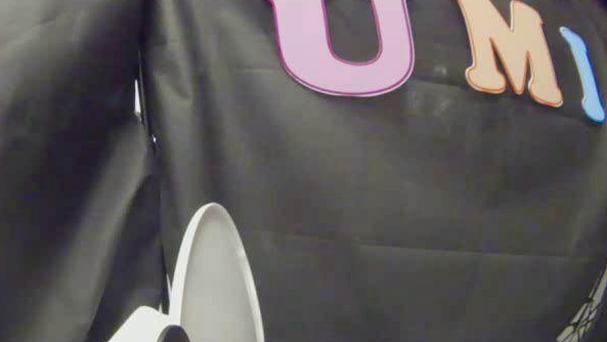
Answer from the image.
* **nearest to cam (the point at (x=51, y=258)|the point at (x=371, y=145)):** point at (x=51, y=258)
* **measured depth of the point at (x=179, y=31) (cm):** 53.8
* **straight-line distance the point at (x=371, y=145) to the point at (x=179, y=31) (cm):** 42.3
* **sensor-to-point at (x=276, y=205) distance (cm):** 60.3
* **the point at (x=391, y=272) distance to camera (cm):** 62.9
